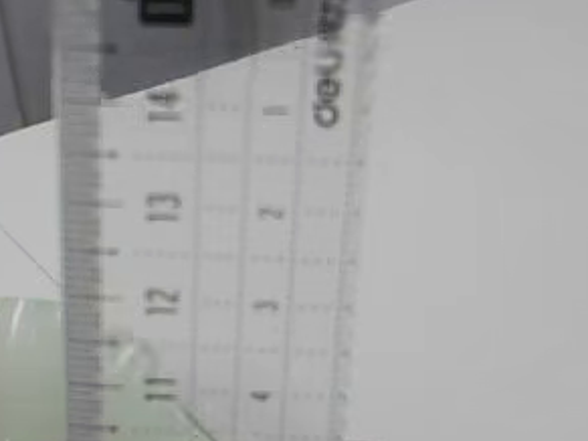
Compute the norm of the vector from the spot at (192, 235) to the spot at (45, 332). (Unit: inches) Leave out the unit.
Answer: 13.8
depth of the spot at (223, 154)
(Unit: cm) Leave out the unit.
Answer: 10.1
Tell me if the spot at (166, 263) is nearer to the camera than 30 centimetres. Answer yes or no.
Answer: yes
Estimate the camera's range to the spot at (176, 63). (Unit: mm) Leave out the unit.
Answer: 100
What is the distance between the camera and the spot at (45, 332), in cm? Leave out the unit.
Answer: 43.5
